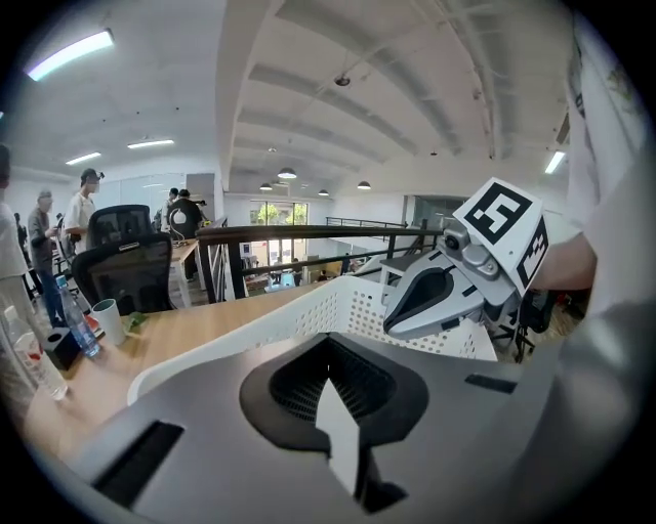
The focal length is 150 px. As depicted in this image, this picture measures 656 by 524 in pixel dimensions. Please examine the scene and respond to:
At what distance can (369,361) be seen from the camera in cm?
6.2

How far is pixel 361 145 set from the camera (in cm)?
440.5

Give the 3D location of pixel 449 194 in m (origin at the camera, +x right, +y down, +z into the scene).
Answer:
(4.035, -2.103, 4.016)

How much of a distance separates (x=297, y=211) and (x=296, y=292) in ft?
19.79

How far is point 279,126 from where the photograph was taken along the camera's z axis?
9.927ft

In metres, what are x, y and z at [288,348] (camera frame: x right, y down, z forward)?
(-0.021, 0.052, 0.081)

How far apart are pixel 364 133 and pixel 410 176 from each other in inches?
90.42

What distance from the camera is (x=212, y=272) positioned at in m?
0.75

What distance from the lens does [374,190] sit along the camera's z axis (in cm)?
572.5

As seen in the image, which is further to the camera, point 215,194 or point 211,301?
point 215,194

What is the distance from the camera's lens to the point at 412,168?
455.1 cm

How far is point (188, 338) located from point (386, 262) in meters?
1.29

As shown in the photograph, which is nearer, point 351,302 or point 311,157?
point 351,302

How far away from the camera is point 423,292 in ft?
0.56

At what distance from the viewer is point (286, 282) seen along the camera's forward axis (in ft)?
19.64

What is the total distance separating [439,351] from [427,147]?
593.4 centimetres

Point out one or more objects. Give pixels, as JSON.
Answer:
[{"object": "blue cap", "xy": [63, 280]}, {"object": "small white cup", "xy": [106, 319]}]

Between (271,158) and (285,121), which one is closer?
(285,121)
